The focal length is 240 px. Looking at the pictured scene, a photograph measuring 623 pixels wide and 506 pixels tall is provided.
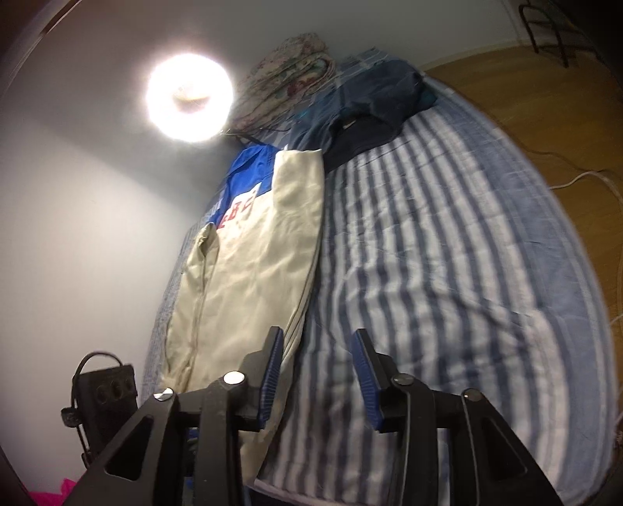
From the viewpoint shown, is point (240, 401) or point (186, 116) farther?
point (186, 116)

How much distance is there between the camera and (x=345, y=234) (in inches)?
11.40

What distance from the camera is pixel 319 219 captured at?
0.321 meters

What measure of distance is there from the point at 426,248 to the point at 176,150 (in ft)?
4.184

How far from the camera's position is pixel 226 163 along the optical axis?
1265 millimetres

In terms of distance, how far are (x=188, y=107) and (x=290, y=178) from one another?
559 millimetres

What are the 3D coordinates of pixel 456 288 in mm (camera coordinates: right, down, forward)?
(113, 15, 164)

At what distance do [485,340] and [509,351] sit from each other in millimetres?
21

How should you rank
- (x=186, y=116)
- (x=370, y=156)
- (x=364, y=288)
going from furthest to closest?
(x=186, y=116), (x=370, y=156), (x=364, y=288)

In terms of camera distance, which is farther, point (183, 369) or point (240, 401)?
point (183, 369)

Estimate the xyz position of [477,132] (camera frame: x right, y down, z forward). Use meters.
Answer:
(0.218, -0.181, 0.223)

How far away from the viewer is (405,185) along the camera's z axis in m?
0.262

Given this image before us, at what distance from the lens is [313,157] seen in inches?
15.27

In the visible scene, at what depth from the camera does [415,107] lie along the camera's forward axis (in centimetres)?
31.0

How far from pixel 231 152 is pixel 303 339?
1435mm

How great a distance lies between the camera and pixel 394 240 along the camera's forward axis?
0.769ft

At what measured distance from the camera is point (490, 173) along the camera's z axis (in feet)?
0.623

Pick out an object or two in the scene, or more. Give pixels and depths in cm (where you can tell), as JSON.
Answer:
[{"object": "bed", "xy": [448, 253], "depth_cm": 18.6}, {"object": "black box", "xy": [105, 397]}, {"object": "bright ring light", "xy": [189, 97]}]
